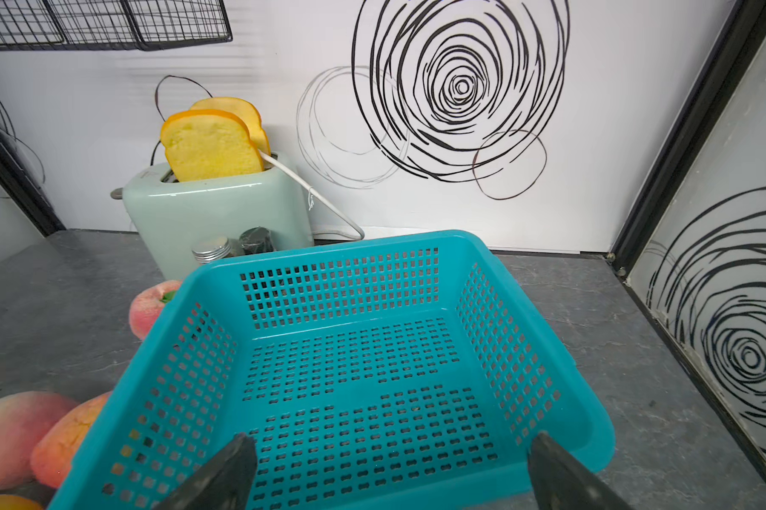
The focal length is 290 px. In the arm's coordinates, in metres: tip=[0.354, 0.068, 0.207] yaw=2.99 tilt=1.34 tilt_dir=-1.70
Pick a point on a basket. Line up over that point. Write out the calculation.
Basket: at (380, 355)
Going straight down, the gripper lands at: (404, 501)
Error right in the picture ≈ -0.031 m
Error up in the picture ≈ 0.157 m
Picture right, in the arm's axes = (cos(yaw), sin(yaw)) = (cos(2.99), sin(2.99)) = (-0.989, 0.151)
Picture up, in the arm's axes = (-sin(yaw), cos(yaw)) = (-0.151, -0.989)
Move = error right × picture right + error up × picture up = -0.031 × (-0.989, 0.151) + 0.157 × (-0.151, -0.989) = (0.007, -0.160) m
New position = tip + move = (0.354, 0.068) + (0.007, -0.160) = (0.361, -0.092) m
Length of the move = √(0.007² + (-0.160)²) = 0.160 m
Already lined up (within 0.02 m)? 0.160 ≥ 0.02, so no
